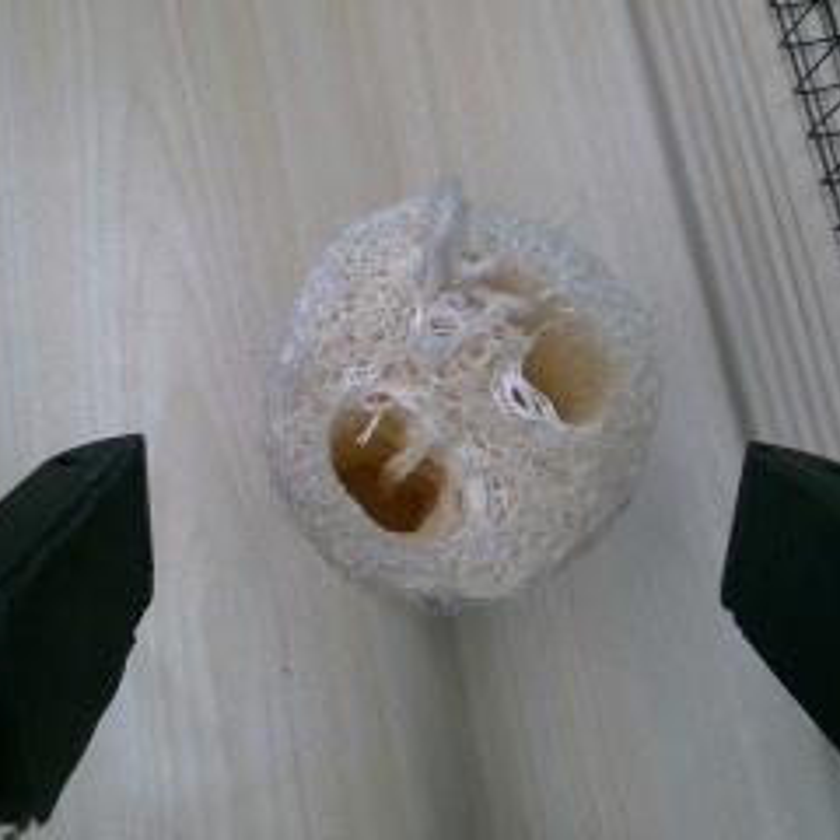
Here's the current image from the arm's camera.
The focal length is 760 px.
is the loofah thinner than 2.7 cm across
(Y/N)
N
